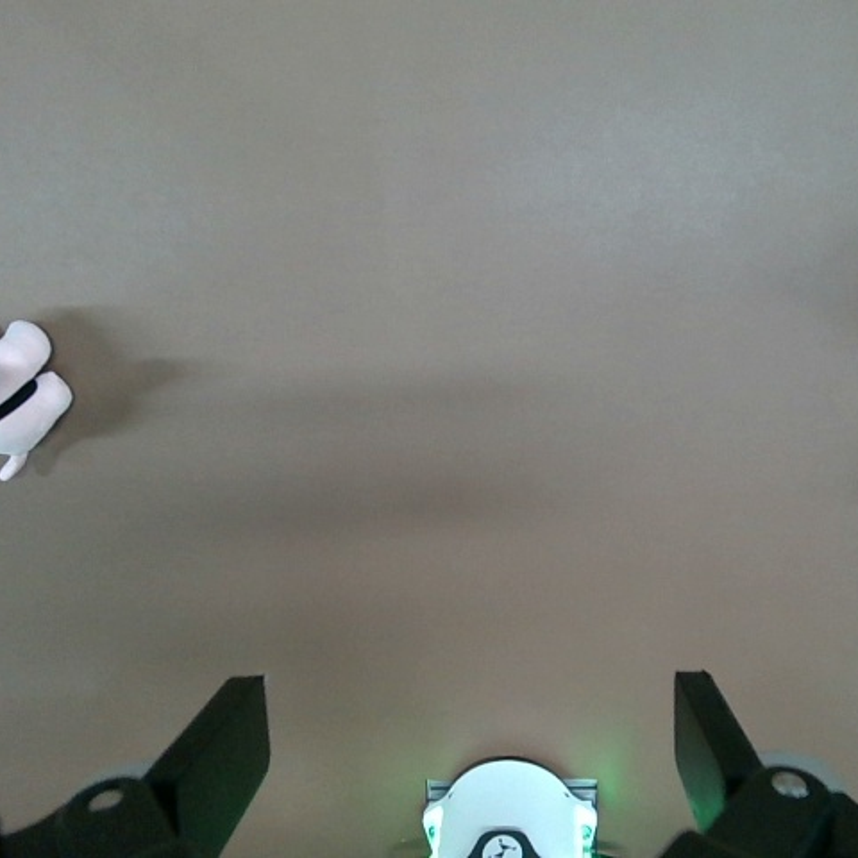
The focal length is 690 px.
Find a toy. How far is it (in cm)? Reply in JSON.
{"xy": [2, 403], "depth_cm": 58.0}
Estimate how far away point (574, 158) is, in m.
0.593
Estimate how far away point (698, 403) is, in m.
0.641
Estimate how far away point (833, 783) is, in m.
0.733
